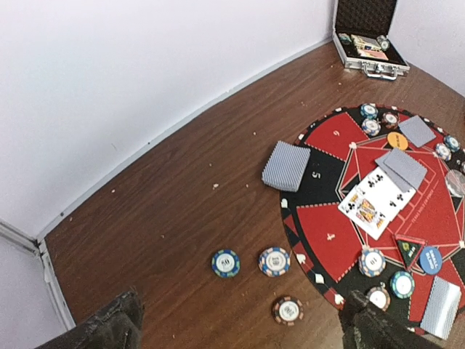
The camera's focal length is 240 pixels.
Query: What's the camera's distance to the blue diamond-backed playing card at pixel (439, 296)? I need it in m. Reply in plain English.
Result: Its depth is about 0.267 m.
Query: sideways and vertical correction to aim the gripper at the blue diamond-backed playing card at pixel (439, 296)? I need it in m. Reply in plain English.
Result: Needs 0.314 m to the right and 0.187 m down to point at the blue diamond-backed playing card at pixel (439, 296).
